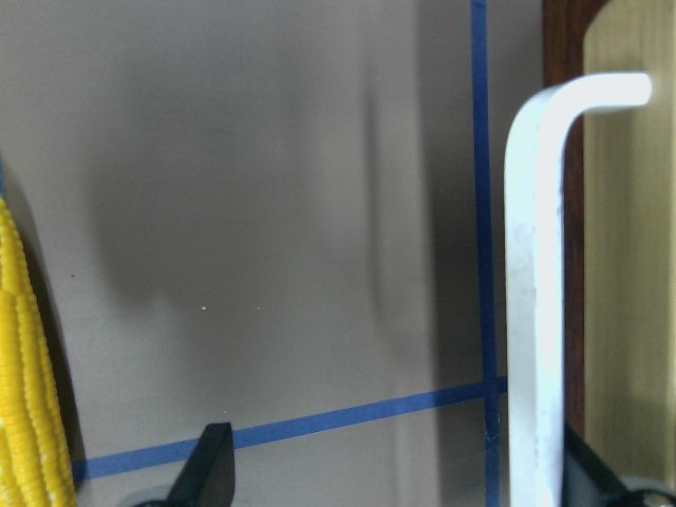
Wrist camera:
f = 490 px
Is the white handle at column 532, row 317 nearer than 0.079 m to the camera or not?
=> no
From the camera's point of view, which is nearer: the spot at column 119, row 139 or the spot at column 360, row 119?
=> the spot at column 119, row 139
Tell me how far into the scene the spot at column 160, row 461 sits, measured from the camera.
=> 0.240 m
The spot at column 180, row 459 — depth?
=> 0.243 m
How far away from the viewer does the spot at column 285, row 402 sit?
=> 0.257 m
